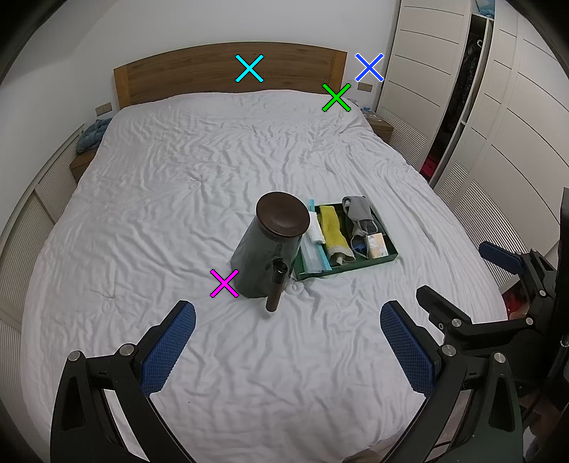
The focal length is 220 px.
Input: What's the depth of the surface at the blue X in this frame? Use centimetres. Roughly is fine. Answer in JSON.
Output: {"estimate_cm": 147}
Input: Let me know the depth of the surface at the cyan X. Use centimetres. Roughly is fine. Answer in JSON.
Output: {"estimate_cm": 128}
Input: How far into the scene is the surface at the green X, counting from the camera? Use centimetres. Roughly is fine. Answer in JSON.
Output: {"estimate_cm": 126}
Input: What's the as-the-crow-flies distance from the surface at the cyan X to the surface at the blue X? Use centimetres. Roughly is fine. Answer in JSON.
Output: {"estimate_cm": 111}
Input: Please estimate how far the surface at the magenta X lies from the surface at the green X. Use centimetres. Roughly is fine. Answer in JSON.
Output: {"estimate_cm": 142}
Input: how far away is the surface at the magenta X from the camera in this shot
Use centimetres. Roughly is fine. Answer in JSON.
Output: {"estimate_cm": 48}
